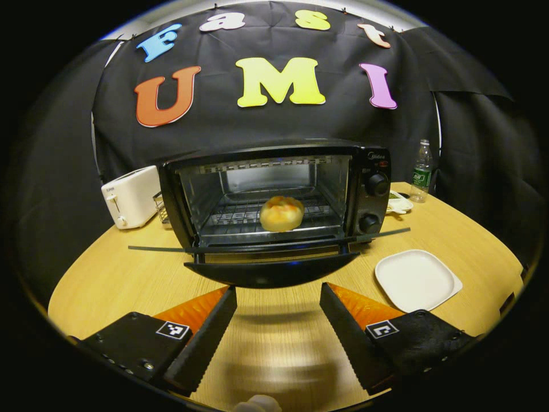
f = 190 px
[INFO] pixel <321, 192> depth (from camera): 38 cm
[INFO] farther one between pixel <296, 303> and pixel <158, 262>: Pixel <158, 262>
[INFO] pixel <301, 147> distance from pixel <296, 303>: 22 cm
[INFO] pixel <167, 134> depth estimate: 54 cm
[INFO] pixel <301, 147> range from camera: 21 cm
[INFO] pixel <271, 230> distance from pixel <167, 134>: 58 cm
